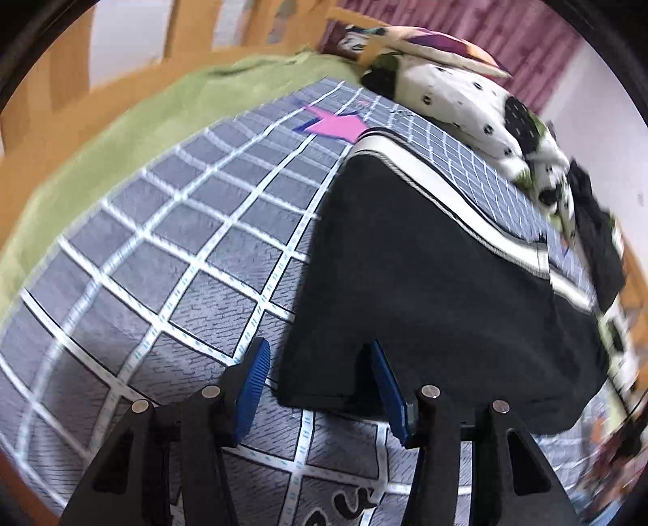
grey checked bedspread (x, y): [182, 251]
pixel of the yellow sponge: No yellow sponge in this image.
foreground pick, the surface at [461, 207] vs the surface at [312, 253]: The surface at [312, 253].
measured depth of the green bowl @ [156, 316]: Not visible.
